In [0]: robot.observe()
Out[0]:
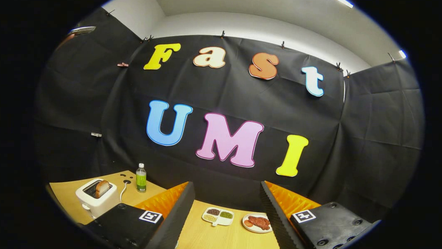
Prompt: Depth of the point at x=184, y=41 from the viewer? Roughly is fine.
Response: 90 centimeters

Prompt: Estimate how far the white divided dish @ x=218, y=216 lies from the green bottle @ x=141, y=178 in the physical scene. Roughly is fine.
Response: 48 centimeters

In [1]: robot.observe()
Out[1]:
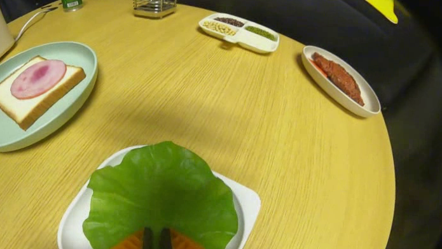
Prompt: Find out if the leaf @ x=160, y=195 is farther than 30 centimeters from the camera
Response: no

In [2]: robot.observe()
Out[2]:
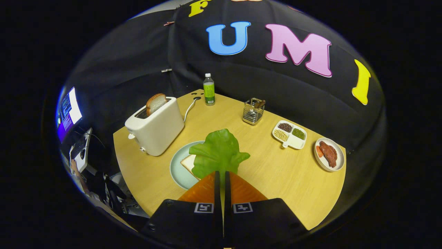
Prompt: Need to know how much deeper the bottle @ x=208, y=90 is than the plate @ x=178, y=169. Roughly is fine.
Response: 27 centimeters

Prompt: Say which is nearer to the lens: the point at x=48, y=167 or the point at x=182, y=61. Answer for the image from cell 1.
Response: the point at x=48, y=167

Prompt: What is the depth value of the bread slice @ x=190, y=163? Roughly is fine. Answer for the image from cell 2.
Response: 32 centimeters

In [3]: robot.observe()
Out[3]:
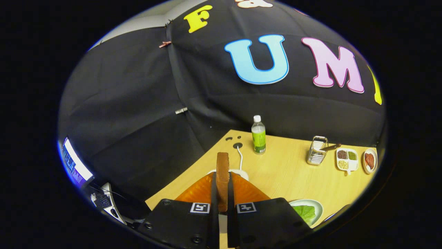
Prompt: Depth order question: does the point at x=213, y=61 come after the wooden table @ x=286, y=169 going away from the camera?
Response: yes

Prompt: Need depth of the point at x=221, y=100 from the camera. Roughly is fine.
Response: 72 centimeters

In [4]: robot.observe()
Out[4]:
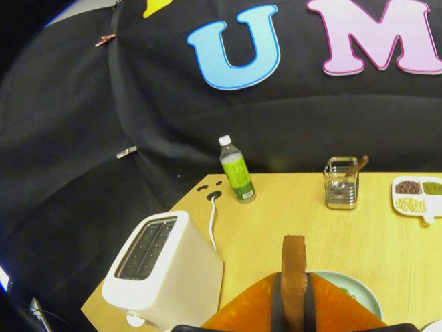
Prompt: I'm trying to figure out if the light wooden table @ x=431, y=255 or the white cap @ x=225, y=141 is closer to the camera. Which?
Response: the light wooden table

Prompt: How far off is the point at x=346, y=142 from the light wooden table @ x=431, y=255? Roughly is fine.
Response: 43 centimeters

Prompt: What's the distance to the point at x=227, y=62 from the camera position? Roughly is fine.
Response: 63 centimeters

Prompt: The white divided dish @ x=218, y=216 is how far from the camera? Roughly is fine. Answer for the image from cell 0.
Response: 53 centimeters

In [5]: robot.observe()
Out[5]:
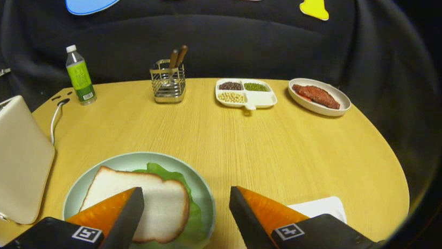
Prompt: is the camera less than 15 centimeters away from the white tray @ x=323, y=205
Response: no

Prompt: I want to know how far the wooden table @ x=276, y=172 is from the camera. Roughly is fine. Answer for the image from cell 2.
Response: 31 centimeters

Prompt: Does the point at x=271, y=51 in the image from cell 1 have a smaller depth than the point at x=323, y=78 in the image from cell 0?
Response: yes

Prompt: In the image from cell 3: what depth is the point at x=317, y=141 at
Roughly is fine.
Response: 39 centimeters

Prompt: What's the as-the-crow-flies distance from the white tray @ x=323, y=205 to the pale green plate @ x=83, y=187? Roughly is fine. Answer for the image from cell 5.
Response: 34 centimeters

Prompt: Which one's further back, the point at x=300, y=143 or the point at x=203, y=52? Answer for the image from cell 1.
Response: the point at x=203, y=52

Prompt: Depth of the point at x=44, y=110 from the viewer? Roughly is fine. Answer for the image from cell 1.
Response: 17 centimeters

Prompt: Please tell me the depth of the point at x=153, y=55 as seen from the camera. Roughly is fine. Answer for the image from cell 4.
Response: 77 centimeters

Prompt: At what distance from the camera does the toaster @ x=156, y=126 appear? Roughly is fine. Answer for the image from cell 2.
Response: 32 centimeters

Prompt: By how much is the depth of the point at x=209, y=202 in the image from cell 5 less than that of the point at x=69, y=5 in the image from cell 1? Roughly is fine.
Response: 20 centimeters

